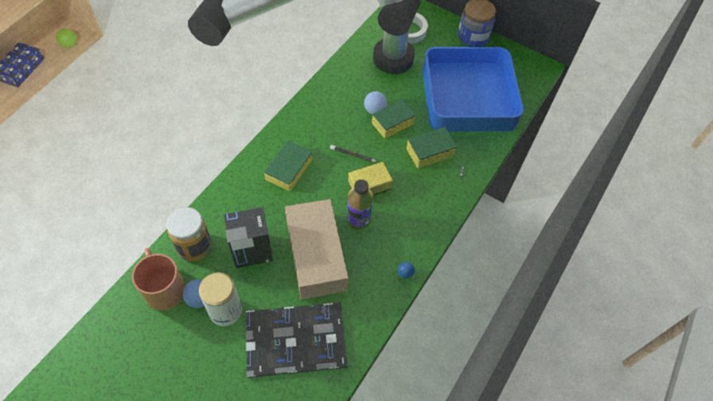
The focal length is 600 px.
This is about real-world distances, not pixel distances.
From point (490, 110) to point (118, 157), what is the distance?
1.455m

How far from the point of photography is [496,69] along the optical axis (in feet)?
5.287

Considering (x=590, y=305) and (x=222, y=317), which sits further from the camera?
(x=590, y=305)

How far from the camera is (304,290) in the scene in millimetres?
1212

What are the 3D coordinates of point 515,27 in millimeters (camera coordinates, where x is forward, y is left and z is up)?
(1638, -433, 472)

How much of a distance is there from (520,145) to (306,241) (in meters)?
0.998

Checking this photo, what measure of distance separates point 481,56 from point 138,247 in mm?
1315

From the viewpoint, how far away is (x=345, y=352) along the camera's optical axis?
1187mm

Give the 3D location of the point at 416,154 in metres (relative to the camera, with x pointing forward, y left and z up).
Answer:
(1.411, -0.141, 0.108)

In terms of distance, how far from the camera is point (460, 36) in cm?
165.4

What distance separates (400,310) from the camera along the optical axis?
49.11 inches

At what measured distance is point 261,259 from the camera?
4.182 ft

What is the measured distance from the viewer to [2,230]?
210.3 centimetres

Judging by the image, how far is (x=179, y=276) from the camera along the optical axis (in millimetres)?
1202

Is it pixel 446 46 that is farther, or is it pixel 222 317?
pixel 446 46

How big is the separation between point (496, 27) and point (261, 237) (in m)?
0.936

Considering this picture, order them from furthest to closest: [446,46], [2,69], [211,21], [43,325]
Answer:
[2,69] → [43,325] → [446,46] → [211,21]
